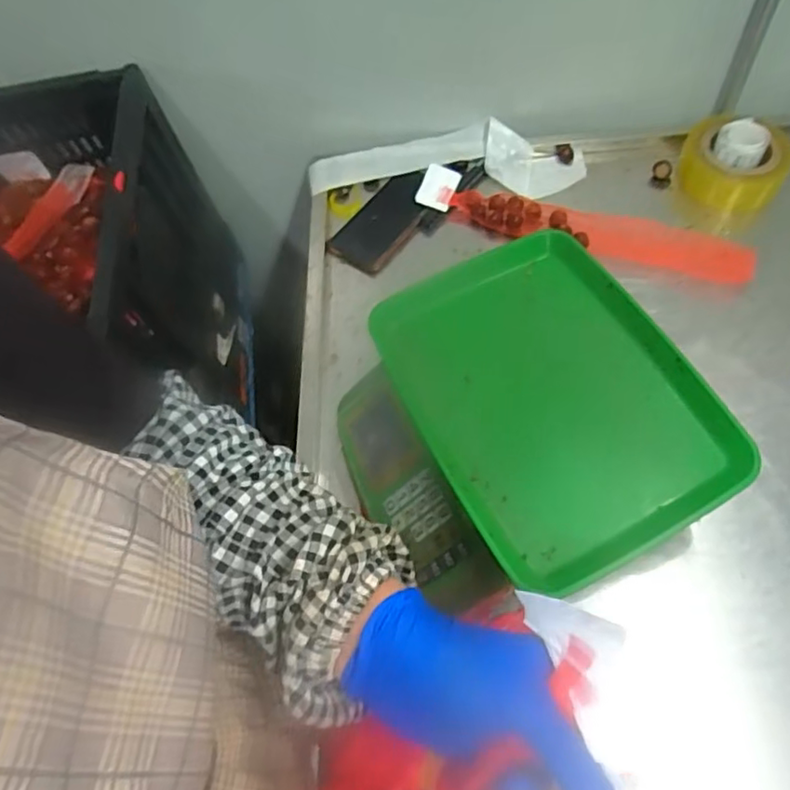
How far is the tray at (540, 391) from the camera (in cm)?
52.0
